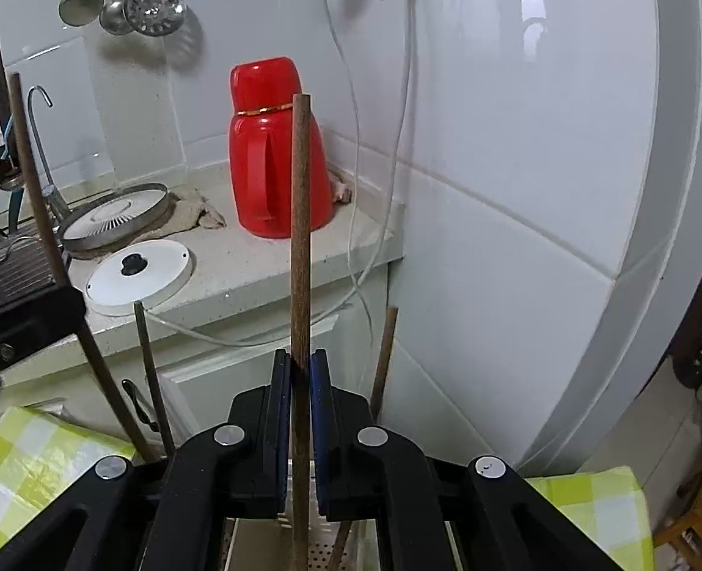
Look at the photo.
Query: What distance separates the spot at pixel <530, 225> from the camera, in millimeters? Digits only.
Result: 306
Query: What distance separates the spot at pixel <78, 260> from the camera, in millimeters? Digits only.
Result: 491
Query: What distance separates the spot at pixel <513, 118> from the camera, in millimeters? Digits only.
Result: 278
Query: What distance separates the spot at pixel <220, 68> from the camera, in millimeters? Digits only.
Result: 596
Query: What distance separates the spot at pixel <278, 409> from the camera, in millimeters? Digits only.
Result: 88
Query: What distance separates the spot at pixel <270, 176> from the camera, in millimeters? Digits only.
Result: 426
